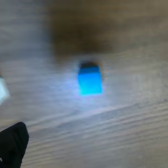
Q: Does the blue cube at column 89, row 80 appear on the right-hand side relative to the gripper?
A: no
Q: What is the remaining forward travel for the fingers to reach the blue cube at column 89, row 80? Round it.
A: 3in in the pointing direction.
